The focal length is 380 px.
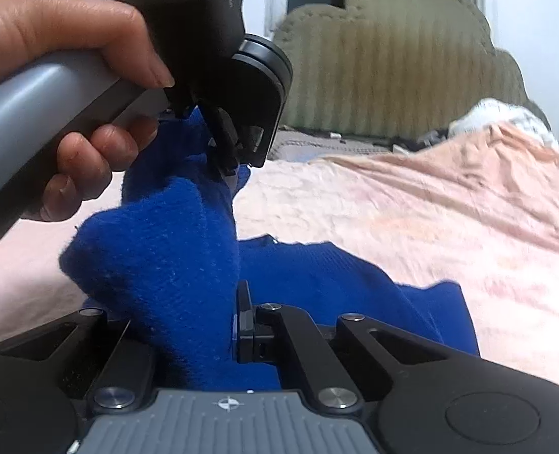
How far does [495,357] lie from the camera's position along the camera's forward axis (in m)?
0.238

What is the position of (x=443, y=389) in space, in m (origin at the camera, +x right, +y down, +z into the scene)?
(0.031, 0.030, 0.061)

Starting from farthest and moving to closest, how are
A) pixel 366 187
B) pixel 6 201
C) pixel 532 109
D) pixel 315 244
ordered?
1. pixel 532 109
2. pixel 366 187
3. pixel 315 244
4. pixel 6 201

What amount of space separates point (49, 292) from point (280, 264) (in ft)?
0.642

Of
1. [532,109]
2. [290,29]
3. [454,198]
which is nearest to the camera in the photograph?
[454,198]

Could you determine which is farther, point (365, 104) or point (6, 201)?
point (365, 104)

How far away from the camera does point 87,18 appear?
109 mm

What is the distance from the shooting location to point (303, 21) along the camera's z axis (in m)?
1.410

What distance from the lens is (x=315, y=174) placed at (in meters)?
0.705

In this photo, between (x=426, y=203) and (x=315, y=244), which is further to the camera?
(x=426, y=203)

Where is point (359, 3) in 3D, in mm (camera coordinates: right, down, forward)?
(376, -947, 1409)

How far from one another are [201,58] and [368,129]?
156.6 cm

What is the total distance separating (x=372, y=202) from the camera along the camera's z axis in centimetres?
56.4

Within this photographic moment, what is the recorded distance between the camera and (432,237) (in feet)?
1.473

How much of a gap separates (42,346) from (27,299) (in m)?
0.224

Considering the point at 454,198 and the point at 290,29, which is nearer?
the point at 454,198

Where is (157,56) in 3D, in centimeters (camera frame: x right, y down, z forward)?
(-4.9, -7.0, 13.8)

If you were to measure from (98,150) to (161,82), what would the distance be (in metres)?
0.039

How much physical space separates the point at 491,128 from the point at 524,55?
4.680ft

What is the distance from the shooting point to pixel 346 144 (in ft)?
4.808

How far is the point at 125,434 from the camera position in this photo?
47 millimetres

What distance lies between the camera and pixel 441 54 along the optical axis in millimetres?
1533

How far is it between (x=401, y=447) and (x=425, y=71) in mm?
1803
